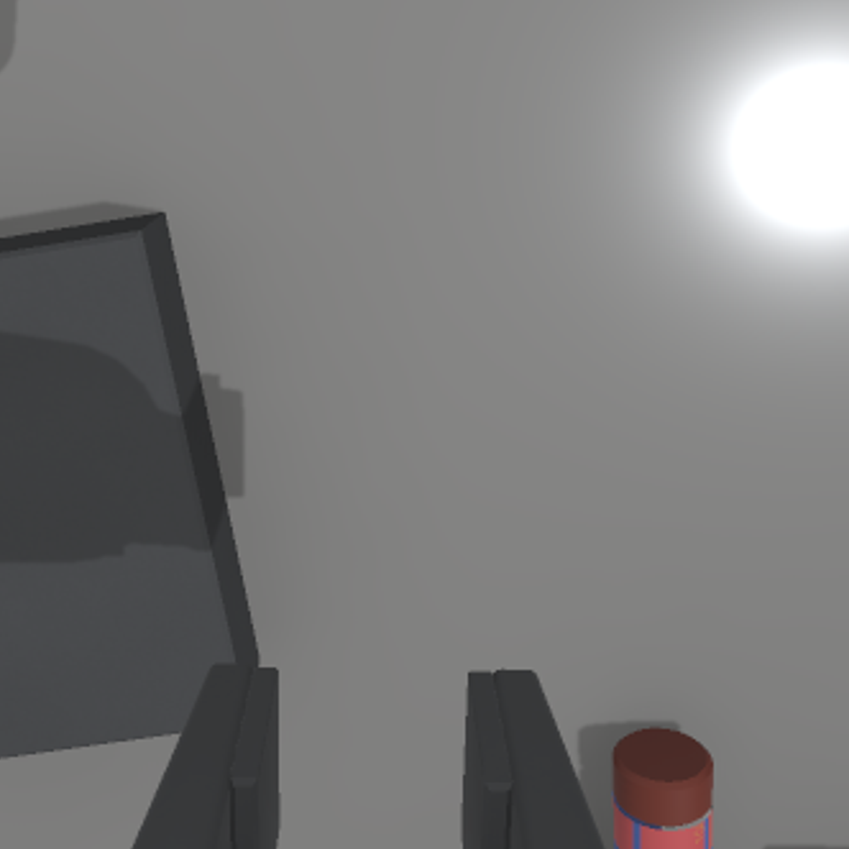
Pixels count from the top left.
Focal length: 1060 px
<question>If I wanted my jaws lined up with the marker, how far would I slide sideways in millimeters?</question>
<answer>right 51</answer>
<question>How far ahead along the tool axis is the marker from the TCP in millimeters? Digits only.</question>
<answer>63</answer>
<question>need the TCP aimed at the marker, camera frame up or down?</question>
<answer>down</answer>
